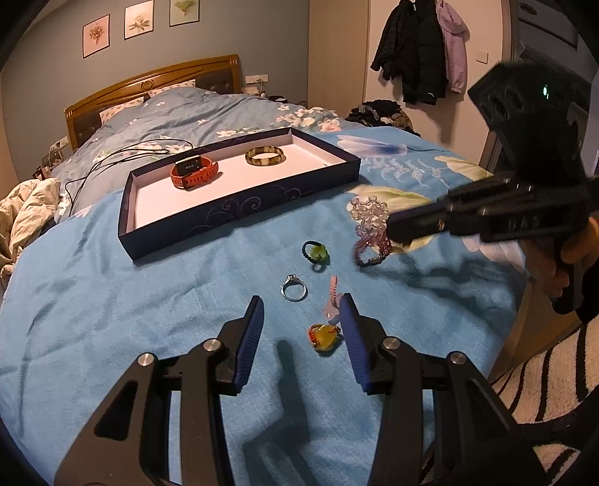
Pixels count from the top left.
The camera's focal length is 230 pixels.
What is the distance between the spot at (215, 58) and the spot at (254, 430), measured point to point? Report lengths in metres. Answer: About 2.540 meters apart.
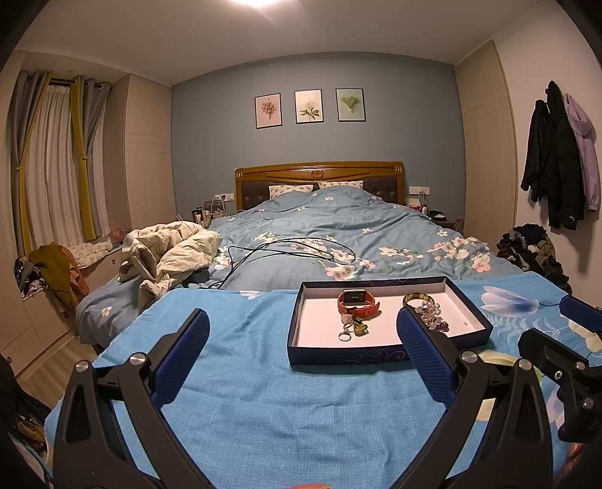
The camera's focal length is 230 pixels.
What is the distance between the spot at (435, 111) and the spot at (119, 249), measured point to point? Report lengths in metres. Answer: About 3.716 meters apart.
